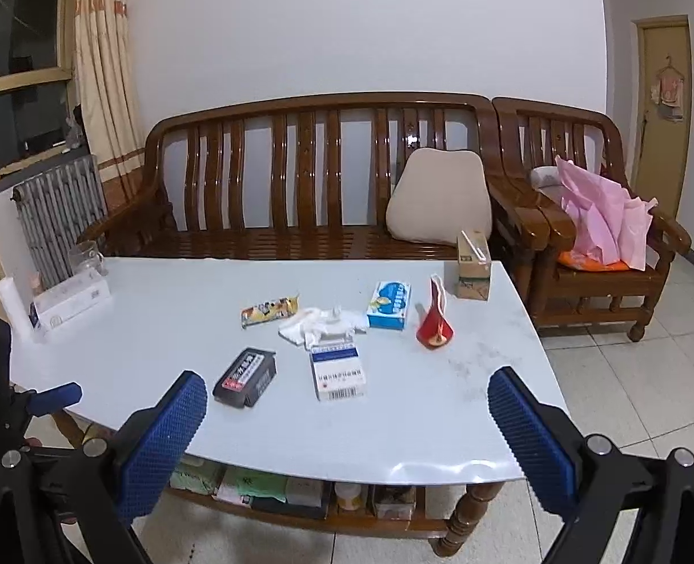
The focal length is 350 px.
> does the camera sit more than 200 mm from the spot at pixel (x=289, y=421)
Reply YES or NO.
YES.
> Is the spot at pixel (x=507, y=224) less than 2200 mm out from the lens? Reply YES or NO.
YES.
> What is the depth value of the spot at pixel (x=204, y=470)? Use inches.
~23.4 in.
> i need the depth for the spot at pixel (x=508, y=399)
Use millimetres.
~97 mm.
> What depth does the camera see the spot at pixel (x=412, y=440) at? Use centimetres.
~35.6 cm.
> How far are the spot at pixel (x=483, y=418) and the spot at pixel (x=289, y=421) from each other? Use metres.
~0.228 m.
